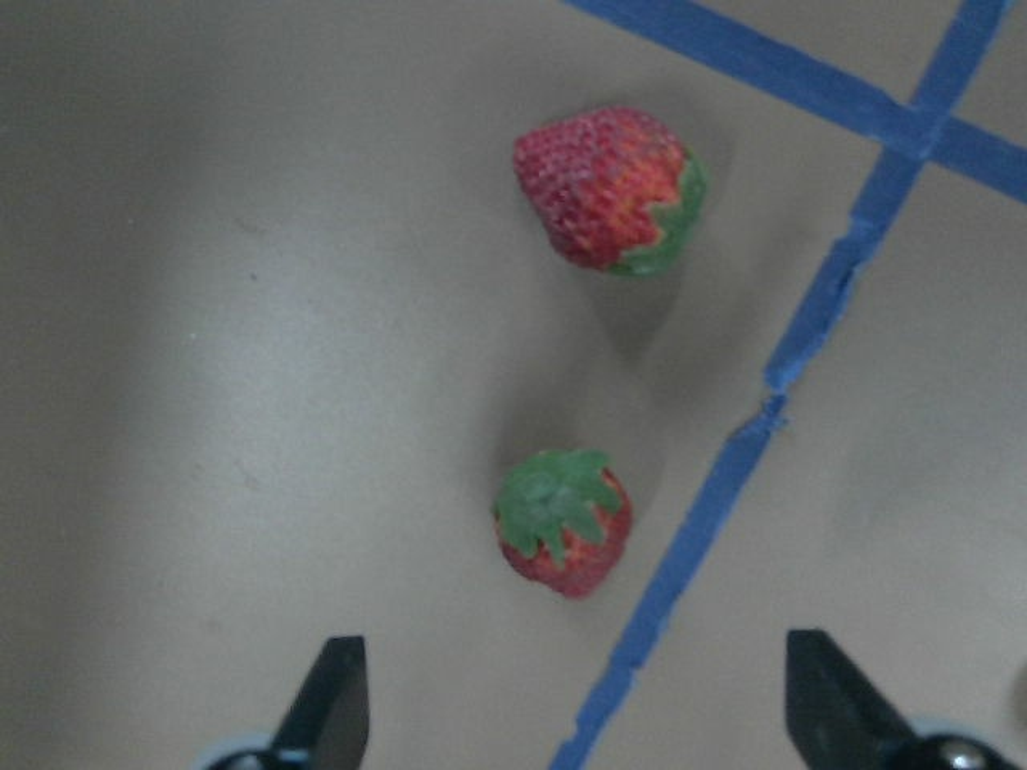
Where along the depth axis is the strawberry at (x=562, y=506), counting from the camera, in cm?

The strawberry at (x=562, y=506) sits about 16.2 centimetres away.

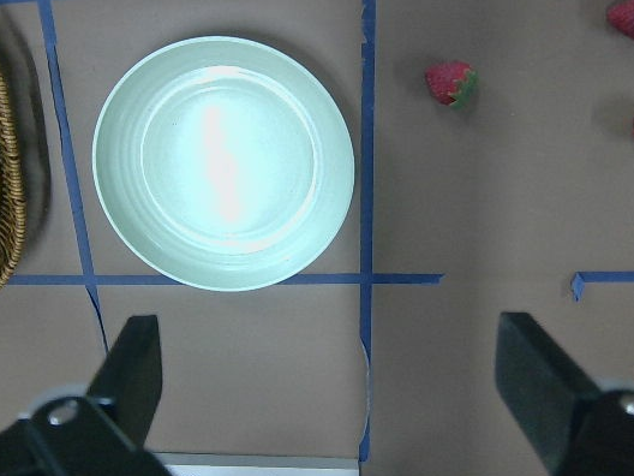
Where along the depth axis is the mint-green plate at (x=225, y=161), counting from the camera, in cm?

The mint-green plate at (x=225, y=161) sits about 43.4 centimetres away.

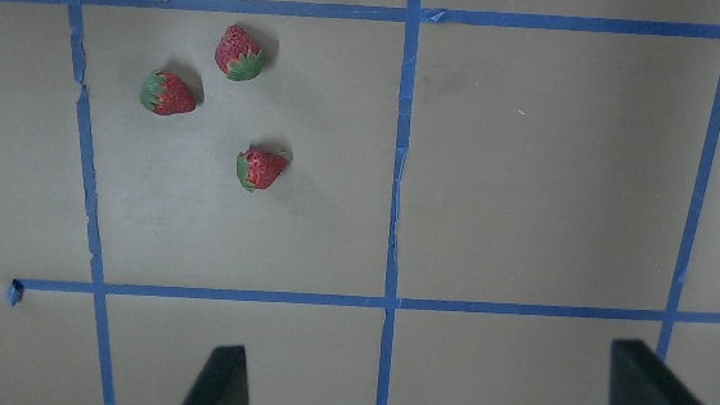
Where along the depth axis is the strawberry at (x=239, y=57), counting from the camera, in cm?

The strawberry at (x=239, y=57) sits about 41.0 centimetres away.

